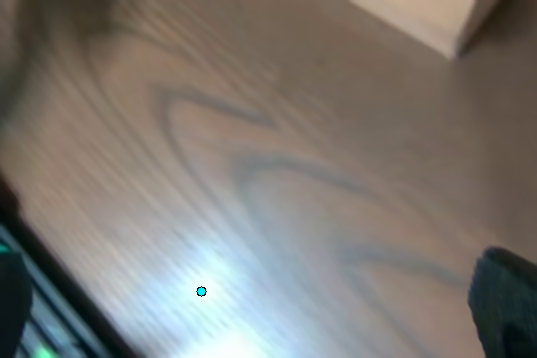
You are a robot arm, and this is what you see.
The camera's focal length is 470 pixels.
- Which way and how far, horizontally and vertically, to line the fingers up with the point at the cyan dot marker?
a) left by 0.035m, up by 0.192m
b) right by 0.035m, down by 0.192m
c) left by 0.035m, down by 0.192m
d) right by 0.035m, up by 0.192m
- c
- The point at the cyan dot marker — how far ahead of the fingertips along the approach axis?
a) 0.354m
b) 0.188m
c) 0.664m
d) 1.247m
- b
